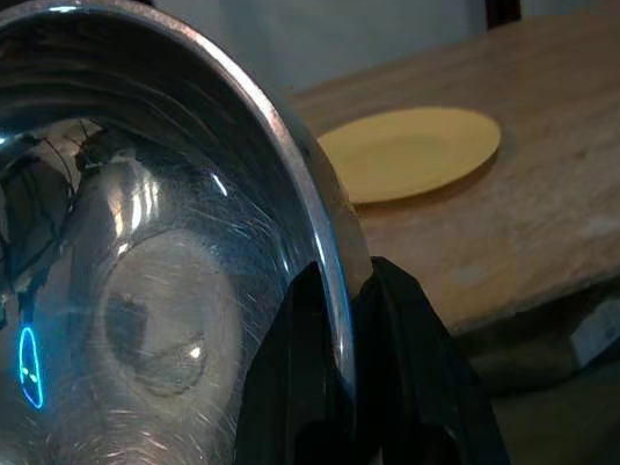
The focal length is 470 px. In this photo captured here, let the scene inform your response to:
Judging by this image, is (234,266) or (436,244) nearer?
(234,266)

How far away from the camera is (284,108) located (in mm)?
90

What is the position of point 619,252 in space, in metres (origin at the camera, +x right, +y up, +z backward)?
(0.168, -0.011, -0.261)

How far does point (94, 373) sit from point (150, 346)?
0.88 inches

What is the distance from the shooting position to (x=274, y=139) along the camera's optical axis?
3.20 inches

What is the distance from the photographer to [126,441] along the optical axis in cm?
13.5

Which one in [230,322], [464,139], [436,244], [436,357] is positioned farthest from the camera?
[464,139]

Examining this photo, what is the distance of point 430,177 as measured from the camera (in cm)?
39.2

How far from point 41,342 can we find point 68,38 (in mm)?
96

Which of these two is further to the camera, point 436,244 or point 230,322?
point 436,244

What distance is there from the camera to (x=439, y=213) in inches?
13.72

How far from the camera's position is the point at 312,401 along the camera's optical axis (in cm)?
6.5

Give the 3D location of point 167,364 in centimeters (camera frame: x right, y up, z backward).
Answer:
(-4.1, -3.8, -13.5)

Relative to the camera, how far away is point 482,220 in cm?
32.4

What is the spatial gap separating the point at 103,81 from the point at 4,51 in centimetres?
2.5

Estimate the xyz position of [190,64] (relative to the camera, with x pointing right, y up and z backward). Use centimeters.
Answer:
(-2.5, 3.5, -9.5)

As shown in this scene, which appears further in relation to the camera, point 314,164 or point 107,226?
point 107,226

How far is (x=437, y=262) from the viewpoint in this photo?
30.2 cm

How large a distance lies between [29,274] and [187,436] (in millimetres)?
76

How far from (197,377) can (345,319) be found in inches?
2.85

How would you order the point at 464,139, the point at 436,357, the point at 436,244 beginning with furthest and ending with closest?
the point at 464,139, the point at 436,244, the point at 436,357

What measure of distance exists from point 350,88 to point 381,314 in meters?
0.753

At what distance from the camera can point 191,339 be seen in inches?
5.22
